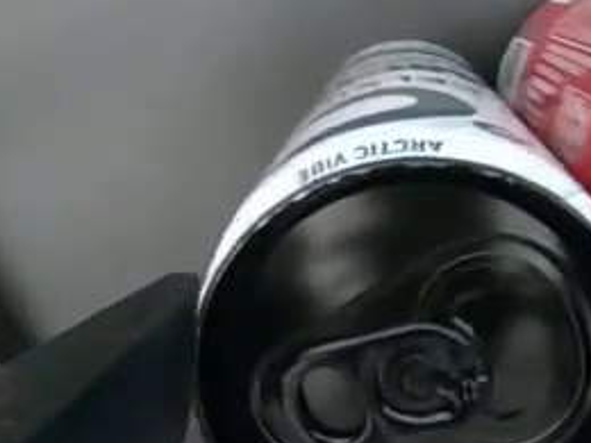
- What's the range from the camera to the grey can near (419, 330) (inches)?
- 3.5 inches.
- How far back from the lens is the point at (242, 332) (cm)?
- 9.5 centimetres.
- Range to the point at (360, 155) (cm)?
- 8.8 centimetres.
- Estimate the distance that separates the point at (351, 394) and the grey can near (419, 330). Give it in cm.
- 1.2 centimetres.
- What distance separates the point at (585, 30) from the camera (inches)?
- 6.0 inches.
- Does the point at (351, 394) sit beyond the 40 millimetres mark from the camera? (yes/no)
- Yes.
